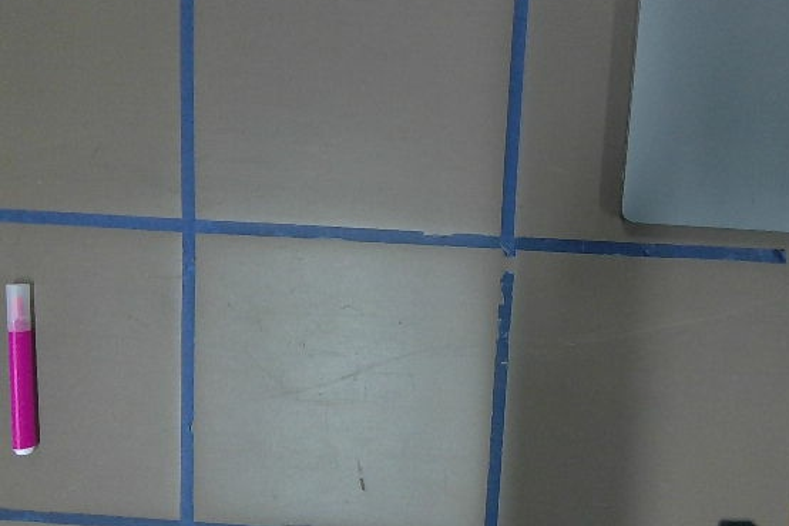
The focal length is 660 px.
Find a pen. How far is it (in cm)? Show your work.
Position in the image: (19, 368)
Opposite edges: (19, 282), (25, 453)
Apparent size = sqrt((25 - 19)^2 + (453 - 282)^2) = 171 px
Actual size ≈ 13.1 cm
Depth = focal length * actual size / apparent size = 660 * 13.1 / 171 = 50.6 cm
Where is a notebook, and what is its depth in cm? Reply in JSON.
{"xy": [771, 90], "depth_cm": 45.9}
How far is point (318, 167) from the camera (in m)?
0.48
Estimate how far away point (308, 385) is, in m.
0.50
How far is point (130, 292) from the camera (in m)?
0.49
